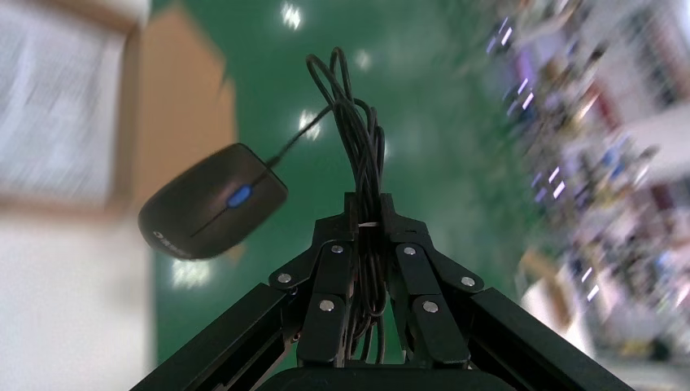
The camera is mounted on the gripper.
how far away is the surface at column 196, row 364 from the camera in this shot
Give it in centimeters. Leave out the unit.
7.2

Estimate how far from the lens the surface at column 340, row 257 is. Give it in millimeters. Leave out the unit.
112

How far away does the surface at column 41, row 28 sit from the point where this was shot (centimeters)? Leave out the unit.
36.2

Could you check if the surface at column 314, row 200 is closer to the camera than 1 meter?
yes

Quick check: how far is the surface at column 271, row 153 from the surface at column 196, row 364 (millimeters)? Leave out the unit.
477

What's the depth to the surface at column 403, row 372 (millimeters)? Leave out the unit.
68

